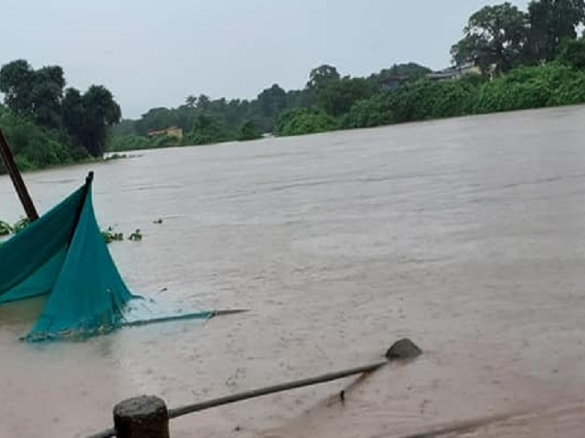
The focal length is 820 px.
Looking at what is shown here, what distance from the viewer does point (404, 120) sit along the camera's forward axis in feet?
188

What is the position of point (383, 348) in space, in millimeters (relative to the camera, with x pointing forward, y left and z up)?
(5454, -607, -865)

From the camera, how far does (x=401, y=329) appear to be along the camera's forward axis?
5.87 metres

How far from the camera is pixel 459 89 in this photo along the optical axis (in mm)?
55210

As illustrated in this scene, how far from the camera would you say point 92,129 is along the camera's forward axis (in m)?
51.1

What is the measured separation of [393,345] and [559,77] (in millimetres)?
46203

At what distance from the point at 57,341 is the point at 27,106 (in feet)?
147

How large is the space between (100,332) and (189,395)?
70.6 inches

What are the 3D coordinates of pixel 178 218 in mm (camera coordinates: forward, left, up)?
(15032, 2106, 15)

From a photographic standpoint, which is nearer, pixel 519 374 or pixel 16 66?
pixel 519 374

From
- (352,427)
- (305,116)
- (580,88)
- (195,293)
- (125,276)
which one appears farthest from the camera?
(305,116)

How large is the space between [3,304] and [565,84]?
44205 mm

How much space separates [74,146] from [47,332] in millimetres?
45405

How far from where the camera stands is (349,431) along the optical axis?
4135 mm

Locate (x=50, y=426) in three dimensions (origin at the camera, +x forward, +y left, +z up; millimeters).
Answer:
(4673, 1389, -1191)

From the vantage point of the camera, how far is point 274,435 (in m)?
4.20

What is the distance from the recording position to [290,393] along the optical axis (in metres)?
4.70

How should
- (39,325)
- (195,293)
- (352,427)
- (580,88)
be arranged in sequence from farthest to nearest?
1. (580,88)
2. (195,293)
3. (39,325)
4. (352,427)

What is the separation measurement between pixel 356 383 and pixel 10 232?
10.7m

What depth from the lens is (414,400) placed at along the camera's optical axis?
446 cm

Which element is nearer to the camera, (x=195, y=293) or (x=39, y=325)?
(x=39, y=325)

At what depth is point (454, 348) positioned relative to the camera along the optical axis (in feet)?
17.3

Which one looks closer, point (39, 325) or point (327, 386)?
point (327, 386)
